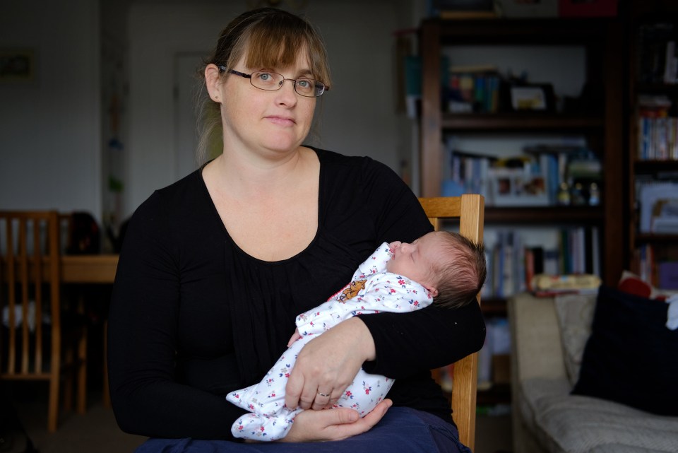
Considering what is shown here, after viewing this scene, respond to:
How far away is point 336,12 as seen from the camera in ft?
18.6

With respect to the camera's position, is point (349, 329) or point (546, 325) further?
point (546, 325)

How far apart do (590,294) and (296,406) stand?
199cm

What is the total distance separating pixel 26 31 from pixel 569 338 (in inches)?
174

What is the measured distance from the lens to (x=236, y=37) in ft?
4.33

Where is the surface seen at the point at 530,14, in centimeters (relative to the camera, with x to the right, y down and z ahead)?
(121, -134, 407)

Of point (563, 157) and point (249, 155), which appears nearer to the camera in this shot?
point (249, 155)

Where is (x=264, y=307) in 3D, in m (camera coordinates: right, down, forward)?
(-0.14, 0.16, 1.25)

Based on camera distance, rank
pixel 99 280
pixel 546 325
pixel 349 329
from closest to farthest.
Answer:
pixel 349 329
pixel 546 325
pixel 99 280

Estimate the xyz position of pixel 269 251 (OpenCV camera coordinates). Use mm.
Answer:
(-141, 50, 1313)

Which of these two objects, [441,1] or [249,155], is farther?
[441,1]

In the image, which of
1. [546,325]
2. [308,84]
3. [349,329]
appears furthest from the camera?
[546,325]

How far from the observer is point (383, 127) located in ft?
18.7

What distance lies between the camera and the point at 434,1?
3811mm

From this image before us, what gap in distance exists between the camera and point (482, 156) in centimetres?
406

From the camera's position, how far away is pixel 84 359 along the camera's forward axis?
12.4 feet

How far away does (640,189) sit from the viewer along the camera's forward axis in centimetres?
384

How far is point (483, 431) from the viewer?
3.35m

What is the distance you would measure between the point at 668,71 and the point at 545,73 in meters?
0.72

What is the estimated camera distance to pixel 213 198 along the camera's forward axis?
137cm

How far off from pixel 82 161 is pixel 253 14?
4.03m

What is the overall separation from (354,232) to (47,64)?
14.3ft

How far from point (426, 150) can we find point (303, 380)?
9.35ft
